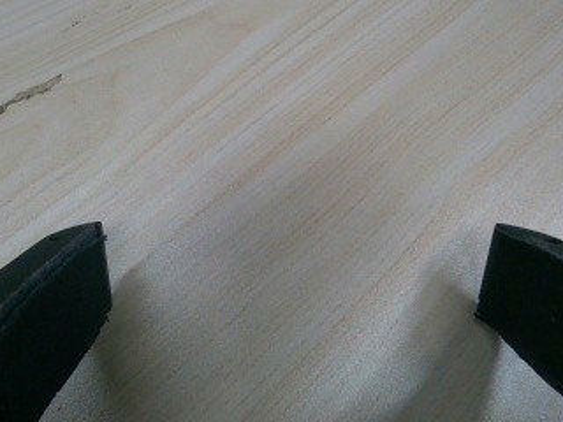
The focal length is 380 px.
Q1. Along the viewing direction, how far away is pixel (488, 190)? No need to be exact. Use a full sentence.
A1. Relative to the camera, pixel (488, 190) sits at a depth of 12 centimetres.

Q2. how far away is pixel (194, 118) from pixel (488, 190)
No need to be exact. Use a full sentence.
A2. A straight line from pixel (488, 190) to pixel (194, 118) would be 10 centimetres long.

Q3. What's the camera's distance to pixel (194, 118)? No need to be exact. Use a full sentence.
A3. The camera sees pixel (194, 118) at a depth of 13 centimetres.

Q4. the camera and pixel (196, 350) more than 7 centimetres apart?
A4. yes

